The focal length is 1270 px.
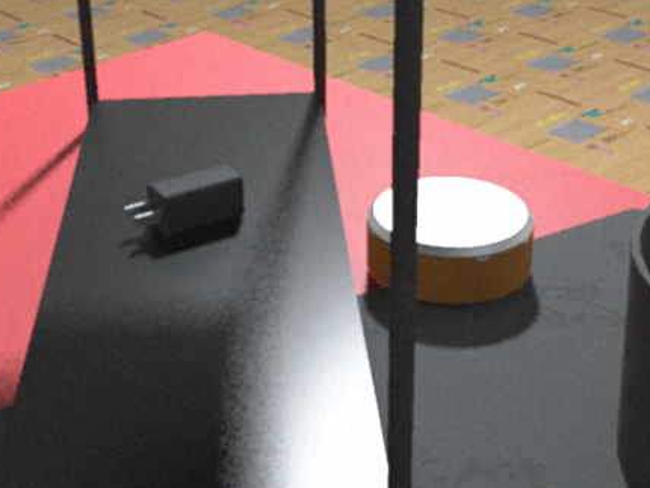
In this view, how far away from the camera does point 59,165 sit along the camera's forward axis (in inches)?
31.41

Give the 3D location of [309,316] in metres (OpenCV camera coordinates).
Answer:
(-0.008, 0.034, 0.601)

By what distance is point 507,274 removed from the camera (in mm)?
638

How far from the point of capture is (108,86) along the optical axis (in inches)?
36.16

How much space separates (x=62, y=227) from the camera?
681 millimetres

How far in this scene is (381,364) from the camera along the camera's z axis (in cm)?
59.7

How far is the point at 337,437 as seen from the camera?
0.520 metres

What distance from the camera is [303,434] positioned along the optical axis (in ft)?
1.711

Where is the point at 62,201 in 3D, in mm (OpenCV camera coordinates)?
(-158, -25, 752)

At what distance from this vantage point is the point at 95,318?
1.967 feet

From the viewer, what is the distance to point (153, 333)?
588 millimetres
